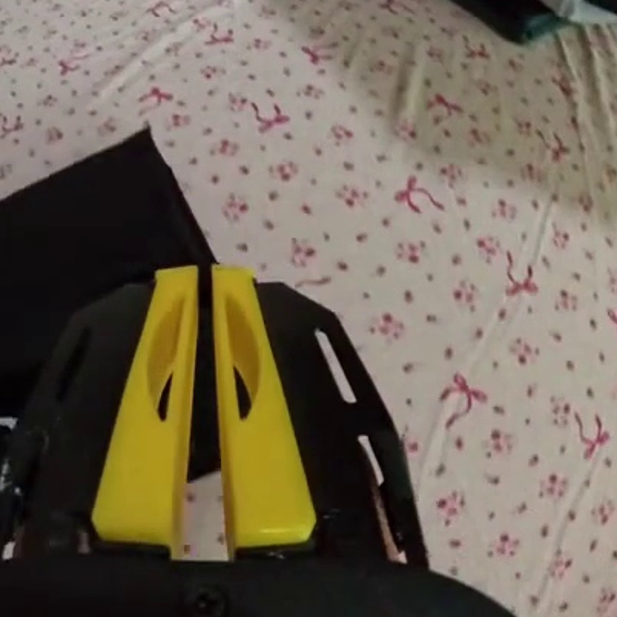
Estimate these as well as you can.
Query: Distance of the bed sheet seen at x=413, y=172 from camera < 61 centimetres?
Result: Yes
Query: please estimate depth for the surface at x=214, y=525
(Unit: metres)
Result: Looks like 0.214 metres.
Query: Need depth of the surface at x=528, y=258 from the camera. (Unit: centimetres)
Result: Roughly 27.2 centimetres from the viewpoint.
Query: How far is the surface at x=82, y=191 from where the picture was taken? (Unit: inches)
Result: It's roughly 10.3 inches from the lens.
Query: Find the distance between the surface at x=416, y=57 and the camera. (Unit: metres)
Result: It's roughly 0.319 metres from the lens.
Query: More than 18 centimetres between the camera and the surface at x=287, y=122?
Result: Yes
